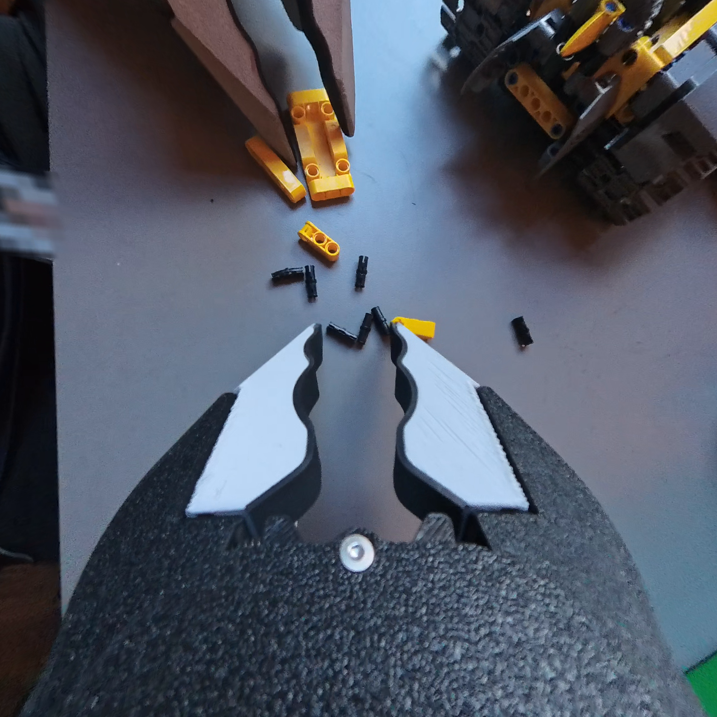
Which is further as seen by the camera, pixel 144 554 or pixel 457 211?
pixel 457 211

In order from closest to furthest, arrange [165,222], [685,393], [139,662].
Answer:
[139,662]
[165,222]
[685,393]

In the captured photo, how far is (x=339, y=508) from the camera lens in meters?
0.15

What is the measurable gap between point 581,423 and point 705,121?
0.14m

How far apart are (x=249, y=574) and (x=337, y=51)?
190mm

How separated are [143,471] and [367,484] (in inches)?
4.19

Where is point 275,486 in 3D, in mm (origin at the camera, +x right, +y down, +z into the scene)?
(-18, 28, 66)

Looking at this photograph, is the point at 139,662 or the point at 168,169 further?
the point at 168,169

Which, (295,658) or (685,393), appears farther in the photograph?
(685,393)

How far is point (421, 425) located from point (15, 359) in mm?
270

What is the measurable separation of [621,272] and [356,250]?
0.16m

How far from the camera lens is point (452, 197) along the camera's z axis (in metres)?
0.17

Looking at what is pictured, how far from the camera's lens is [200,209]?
0.516 feet

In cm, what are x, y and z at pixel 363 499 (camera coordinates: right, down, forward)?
(0.2, 7.1, 15.2)

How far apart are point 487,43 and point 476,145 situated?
43 millimetres

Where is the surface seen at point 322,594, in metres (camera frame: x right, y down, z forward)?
(-0.005, 0.036, 0.047)

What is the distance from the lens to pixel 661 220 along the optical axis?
0.18m

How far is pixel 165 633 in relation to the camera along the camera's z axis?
0.04 metres

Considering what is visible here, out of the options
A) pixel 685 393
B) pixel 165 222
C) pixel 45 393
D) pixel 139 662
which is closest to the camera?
pixel 139 662

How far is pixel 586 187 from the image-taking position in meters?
0.17

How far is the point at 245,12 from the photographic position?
0.17m

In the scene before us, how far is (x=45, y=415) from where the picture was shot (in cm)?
21.1

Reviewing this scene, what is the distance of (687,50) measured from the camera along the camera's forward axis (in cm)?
12.5
